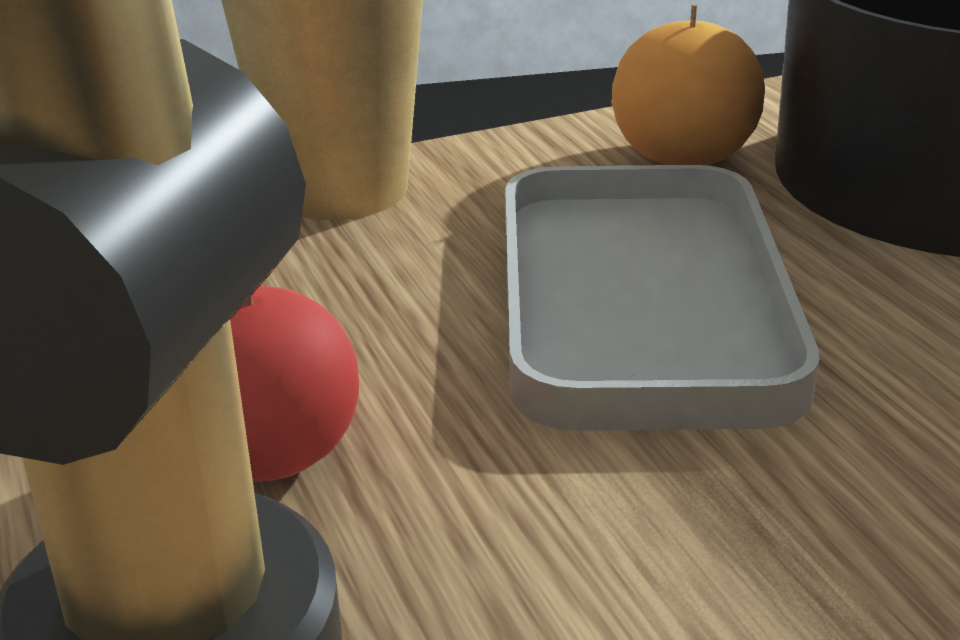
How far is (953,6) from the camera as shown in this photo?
2.077 feet

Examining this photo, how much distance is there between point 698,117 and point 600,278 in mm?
105

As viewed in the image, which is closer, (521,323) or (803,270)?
(521,323)

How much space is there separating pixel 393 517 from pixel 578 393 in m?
0.076

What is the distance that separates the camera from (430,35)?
312.0 cm

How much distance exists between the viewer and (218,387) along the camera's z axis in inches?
10.93

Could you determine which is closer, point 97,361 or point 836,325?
point 97,361

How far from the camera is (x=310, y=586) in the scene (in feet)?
1.041

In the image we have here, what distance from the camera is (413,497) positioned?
0.401m

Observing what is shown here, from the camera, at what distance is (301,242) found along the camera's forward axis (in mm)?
548

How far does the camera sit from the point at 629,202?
56.9cm

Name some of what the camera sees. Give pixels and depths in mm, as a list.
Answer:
- tray (651, 302): 494 mm

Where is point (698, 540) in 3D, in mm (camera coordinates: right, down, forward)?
(66, 66, 381)

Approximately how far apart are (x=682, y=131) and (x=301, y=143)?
17.0 cm

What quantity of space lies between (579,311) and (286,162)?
8.91 inches

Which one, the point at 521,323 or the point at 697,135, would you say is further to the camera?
the point at 697,135

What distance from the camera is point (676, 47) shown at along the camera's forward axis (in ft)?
1.869

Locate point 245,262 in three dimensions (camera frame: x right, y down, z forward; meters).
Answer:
(-0.049, -0.012, 0.266)
